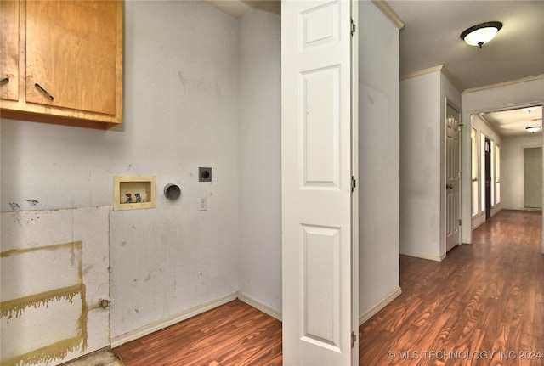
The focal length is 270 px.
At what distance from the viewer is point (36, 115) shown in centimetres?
148

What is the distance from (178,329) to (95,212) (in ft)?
3.43

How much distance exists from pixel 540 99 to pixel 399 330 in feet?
13.7

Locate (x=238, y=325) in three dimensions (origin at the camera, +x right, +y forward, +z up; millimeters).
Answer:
(-259, 2084, -1101)

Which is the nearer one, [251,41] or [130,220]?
[130,220]

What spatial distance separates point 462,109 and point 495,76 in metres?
0.75

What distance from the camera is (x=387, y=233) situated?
242 centimetres

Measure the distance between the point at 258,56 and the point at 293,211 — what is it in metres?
1.48

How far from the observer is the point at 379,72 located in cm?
229

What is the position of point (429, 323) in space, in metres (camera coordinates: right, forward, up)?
(1.22, 2.10, -1.09)

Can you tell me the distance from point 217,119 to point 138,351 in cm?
181

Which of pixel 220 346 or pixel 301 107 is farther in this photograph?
pixel 220 346

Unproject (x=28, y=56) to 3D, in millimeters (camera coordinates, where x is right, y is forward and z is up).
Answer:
(-1185, 1315, 616)

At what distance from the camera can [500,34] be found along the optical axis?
2.80 m

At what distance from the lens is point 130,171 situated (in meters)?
1.88

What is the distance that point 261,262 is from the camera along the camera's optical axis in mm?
2334

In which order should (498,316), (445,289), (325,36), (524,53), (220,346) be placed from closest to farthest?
1. (325,36)
2. (220,346)
3. (498,316)
4. (445,289)
5. (524,53)

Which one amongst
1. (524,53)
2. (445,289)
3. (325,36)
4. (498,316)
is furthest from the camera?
(524,53)

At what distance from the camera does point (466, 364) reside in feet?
5.36

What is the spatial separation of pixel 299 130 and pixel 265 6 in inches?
55.1

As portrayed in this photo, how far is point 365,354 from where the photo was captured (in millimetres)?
1758

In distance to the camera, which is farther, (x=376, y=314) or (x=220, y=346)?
(x=376, y=314)

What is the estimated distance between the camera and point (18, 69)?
1.28 metres
